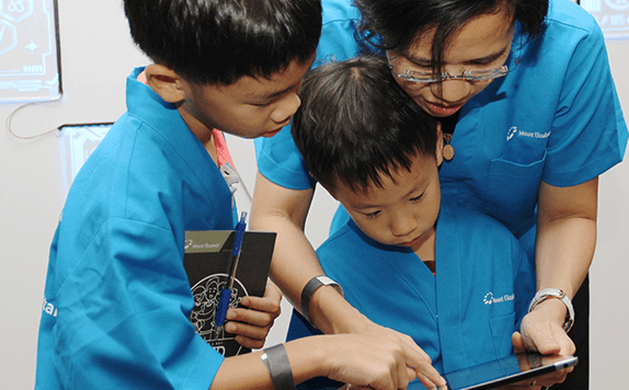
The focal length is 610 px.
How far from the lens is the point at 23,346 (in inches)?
87.4

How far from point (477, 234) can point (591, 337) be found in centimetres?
153

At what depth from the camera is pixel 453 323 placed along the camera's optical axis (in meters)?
1.04

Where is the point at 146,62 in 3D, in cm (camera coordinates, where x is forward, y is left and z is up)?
(219, 60, 47)

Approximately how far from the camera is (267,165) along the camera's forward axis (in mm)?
1146

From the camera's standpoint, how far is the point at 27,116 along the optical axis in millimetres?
2110

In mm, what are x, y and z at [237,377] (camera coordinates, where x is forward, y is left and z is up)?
(699, 89, -210)

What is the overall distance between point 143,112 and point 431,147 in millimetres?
481

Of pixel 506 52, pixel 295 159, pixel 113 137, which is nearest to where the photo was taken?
pixel 113 137

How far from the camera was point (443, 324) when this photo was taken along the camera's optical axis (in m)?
1.04

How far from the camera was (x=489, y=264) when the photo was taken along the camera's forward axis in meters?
1.08

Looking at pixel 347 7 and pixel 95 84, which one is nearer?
pixel 347 7

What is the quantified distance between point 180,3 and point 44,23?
5.29ft

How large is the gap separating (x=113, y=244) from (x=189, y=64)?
227 millimetres

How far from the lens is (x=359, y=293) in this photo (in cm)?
110

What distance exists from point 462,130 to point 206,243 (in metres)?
0.56

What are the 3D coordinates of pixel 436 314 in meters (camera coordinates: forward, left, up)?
(1.06, -0.21, -0.21)

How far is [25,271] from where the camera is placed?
7.16 ft

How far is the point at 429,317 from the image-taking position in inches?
41.6

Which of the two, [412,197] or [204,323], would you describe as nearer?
[204,323]

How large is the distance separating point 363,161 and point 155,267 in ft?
1.30

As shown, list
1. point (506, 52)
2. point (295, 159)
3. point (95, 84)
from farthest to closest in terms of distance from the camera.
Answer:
1. point (95, 84)
2. point (295, 159)
3. point (506, 52)

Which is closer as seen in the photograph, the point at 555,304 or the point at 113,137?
the point at 113,137
